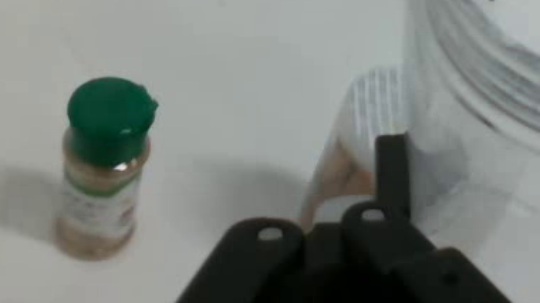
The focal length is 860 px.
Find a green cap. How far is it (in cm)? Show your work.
Position in the image: (110, 110)
Edge pixels: (93, 164), (121, 79)
Size in pixels = √((121 - 93)² + (164 - 79)²) = 89 px
Real size ≈ 4.0 cm
Depth = focal length × real size / size in pixels = 860 × 4.0 / 89 = 38.7 cm
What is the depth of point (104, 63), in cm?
53.1
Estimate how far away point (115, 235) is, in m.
0.435
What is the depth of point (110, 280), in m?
0.437
